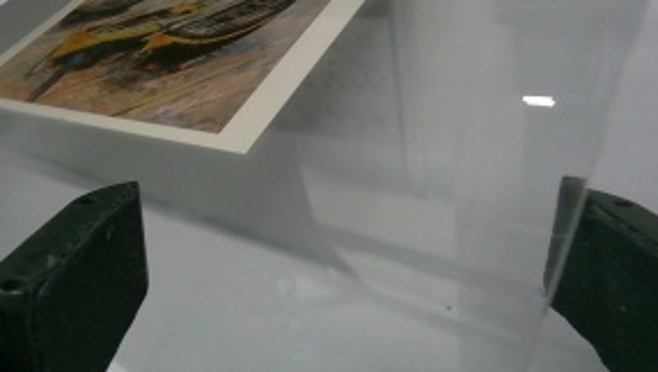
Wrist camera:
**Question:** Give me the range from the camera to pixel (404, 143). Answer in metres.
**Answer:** 0.170

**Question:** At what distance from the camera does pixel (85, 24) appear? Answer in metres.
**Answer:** 0.220

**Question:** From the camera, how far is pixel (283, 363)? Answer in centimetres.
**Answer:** 15.0

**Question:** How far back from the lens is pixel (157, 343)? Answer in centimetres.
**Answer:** 17.2

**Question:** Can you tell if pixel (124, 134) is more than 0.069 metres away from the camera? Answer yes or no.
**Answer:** Yes

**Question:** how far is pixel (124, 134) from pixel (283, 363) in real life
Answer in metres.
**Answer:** 0.084

